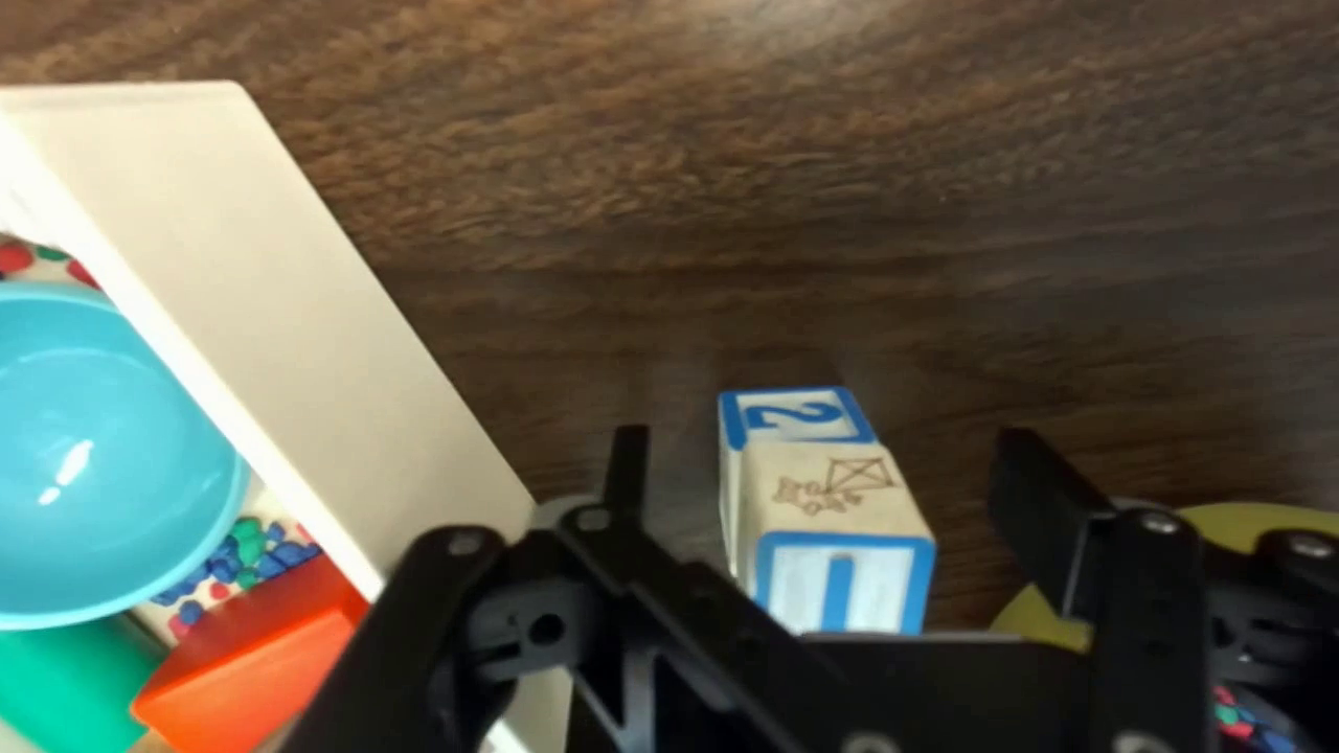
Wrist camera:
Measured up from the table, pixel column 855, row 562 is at 61 mm.
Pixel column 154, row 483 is 24 mm above the table.
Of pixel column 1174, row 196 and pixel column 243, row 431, pixel column 243, row 431 is higher.
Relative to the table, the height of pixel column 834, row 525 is 59 mm.
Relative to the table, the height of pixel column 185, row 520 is 29 mm.
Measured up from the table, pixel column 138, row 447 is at 21 mm.
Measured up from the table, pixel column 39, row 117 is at 57 mm.
